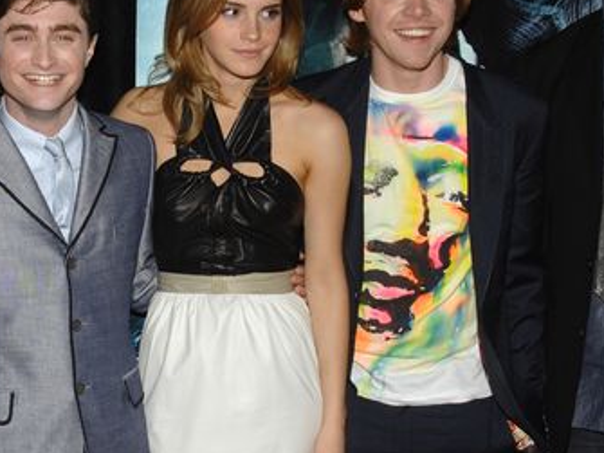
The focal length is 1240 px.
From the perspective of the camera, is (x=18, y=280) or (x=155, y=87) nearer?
(x=18, y=280)

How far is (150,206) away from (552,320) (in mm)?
916

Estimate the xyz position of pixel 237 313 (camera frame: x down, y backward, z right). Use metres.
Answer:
(0.18, -2.52, -0.13)

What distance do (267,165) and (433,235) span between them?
1.32 ft

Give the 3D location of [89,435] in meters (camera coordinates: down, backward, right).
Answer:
(0.40, -2.34, -0.41)

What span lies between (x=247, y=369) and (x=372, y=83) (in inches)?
28.7

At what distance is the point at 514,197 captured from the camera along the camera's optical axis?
274 centimetres

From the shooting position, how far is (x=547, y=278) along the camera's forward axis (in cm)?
281

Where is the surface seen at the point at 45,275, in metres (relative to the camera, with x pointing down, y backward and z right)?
(0.09, -2.31, -0.48)

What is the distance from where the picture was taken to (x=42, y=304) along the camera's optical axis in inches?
90.7

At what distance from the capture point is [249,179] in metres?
2.55

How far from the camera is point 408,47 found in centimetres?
265

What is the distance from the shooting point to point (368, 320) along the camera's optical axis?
8.88 feet

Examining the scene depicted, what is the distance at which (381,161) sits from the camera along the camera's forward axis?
2.71 m

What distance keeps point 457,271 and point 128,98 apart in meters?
0.82

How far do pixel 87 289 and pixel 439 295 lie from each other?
782 mm

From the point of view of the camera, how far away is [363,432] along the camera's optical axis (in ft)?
8.85

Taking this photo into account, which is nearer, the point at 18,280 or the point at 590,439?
the point at 18,280

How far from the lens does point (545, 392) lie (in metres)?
2.81

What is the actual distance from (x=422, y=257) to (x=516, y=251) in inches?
8.6
